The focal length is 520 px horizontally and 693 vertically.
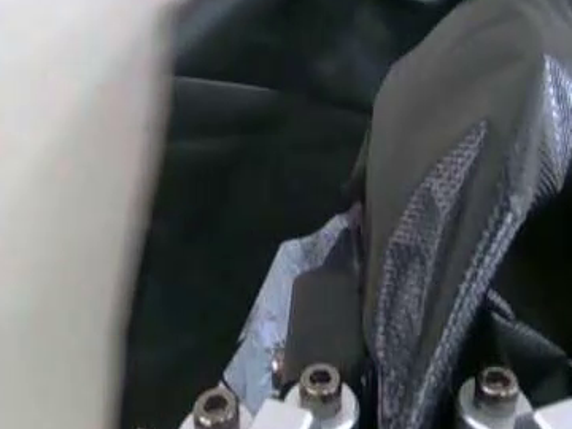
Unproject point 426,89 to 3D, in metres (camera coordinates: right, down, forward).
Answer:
(0.032, -0.021, 0.116)

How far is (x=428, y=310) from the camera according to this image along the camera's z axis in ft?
0.31

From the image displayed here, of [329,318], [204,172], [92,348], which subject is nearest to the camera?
[329,318]

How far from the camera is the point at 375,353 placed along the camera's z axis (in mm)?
98

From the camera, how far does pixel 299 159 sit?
32.3 cm

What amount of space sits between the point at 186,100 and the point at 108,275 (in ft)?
0.42

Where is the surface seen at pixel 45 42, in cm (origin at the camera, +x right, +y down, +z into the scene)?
(-13.3, -7.1, 30.4)

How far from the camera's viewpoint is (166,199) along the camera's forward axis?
11.10 inches

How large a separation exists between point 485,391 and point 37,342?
333mm

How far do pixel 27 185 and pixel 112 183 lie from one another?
0.155ft

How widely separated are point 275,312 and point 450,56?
6.4cm

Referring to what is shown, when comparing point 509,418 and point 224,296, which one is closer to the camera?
point 509,418

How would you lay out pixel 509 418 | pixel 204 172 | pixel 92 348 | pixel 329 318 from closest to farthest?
pixel 509 418 < pixel 329 318 < pixel 204 172 < pixel 92 348

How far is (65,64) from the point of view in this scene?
0.31 m

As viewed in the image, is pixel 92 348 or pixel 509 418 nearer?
pixel 509 418

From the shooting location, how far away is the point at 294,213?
0.33 meters

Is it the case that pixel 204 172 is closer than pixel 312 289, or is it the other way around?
pixel 312 289

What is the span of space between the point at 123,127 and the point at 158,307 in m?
0.09

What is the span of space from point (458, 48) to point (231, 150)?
0.19 meters

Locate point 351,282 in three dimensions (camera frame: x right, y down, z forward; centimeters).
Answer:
(1.5, 1.2, 11.7)

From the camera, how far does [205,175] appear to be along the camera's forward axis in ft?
0.96

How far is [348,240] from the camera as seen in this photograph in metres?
0.13

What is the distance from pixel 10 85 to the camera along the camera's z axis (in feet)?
1.00
